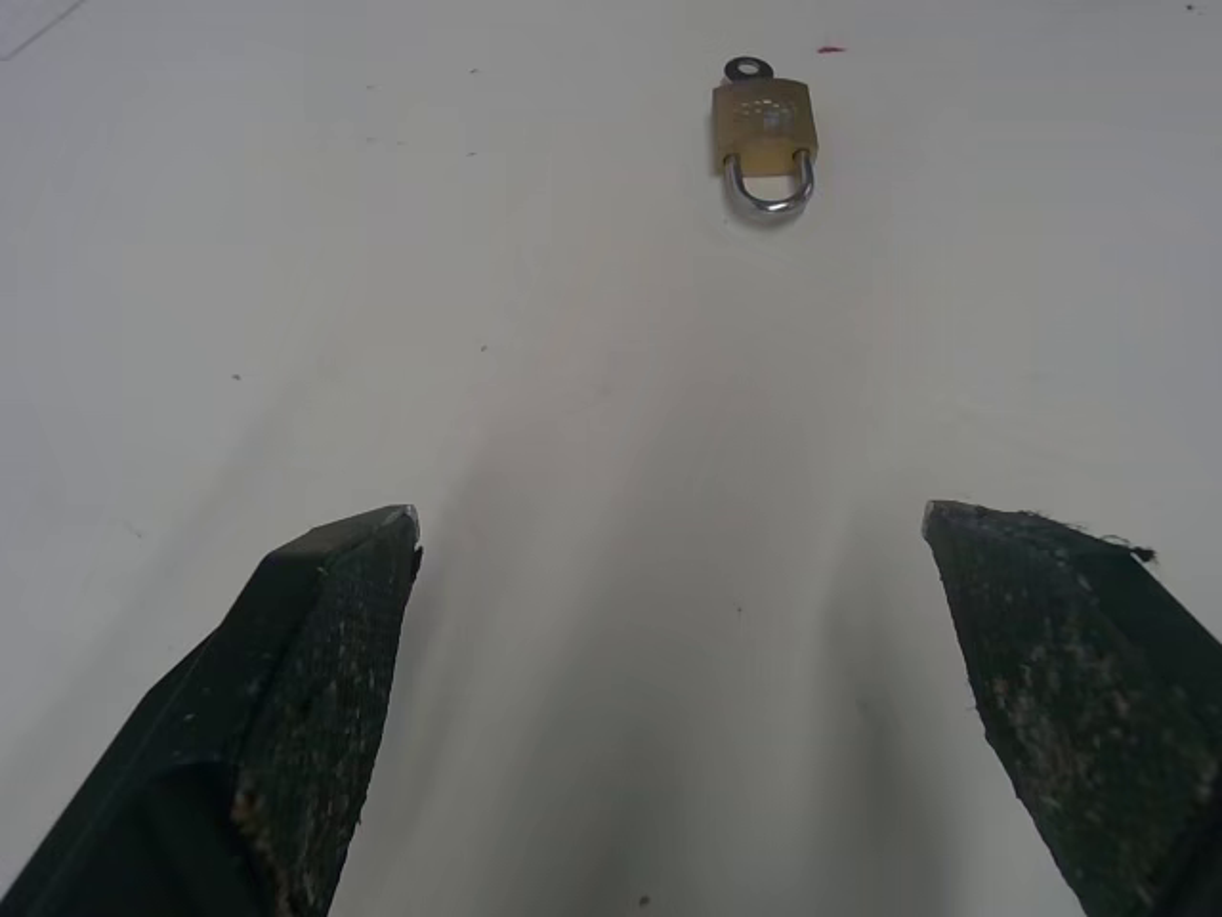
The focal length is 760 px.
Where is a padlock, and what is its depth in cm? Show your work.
Pixel: (764, 130)
Endpoints: (713, 136), (816, 136)
Apparent size = 816 - 713 = 103 px
Physical size ~ 2.4 cm
Depth = focal length * physical size / apparent size = 760 * 2.4 / 103 = 17.7 cm
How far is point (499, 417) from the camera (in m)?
0.16
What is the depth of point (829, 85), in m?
0.20
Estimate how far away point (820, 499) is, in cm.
14.3
